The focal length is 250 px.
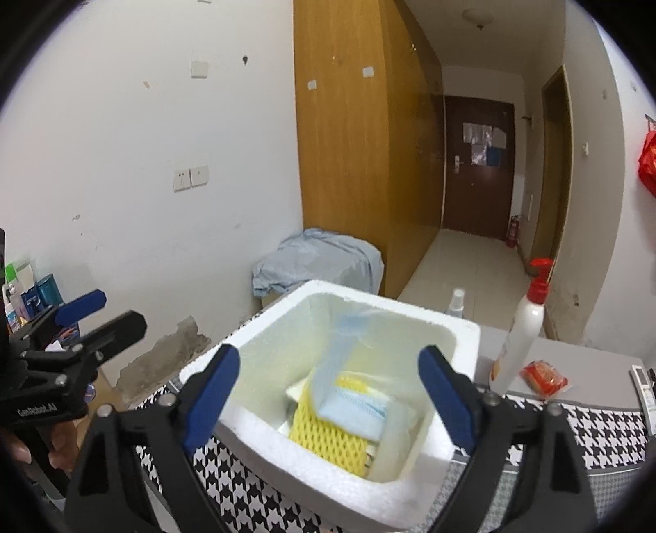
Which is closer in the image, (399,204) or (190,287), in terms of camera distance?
(190,287)

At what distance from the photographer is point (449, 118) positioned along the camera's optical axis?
272.3 centimetres

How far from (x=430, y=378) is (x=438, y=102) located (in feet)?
11.068

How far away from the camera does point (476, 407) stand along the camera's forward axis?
61mm

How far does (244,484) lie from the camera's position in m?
0.197

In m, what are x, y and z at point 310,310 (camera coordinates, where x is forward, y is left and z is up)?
(0.248, 0.018, -0.031)

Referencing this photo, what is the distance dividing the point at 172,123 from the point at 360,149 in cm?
95.6

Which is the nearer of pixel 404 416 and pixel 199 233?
pixel 404 416

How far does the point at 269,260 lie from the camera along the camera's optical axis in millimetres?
1350

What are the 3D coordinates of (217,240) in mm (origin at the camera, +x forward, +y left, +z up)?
(1116, 535, 186)

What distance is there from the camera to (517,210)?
8.960ft

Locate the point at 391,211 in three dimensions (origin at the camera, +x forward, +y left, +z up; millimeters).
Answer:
(1360, -357, 380)

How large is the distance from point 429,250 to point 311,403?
110.41 inches

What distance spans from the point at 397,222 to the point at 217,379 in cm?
152.8

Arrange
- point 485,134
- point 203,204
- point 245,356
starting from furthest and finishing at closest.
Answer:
point 485,134 → point 203,204 → point 245,356

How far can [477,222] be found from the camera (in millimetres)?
3170

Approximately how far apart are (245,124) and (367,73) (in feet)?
2.298

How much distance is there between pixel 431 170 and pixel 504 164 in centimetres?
151.5

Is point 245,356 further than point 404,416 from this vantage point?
No

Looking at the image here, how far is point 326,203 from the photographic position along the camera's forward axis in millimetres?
1500

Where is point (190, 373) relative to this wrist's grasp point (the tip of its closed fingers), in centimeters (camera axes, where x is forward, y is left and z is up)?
(2.2, 10.1, -3.2)

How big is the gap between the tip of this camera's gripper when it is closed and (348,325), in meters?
0.122

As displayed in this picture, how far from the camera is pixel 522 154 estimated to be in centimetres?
235.6

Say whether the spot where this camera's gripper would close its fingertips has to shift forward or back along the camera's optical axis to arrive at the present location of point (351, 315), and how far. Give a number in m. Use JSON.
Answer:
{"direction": "forward", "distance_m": 0.113}

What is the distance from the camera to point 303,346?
9.78 inches

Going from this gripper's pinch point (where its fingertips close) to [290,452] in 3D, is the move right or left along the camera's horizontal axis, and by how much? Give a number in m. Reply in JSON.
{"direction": "left", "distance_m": 0.021}

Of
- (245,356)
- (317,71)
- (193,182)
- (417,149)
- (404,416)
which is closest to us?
(245,356)
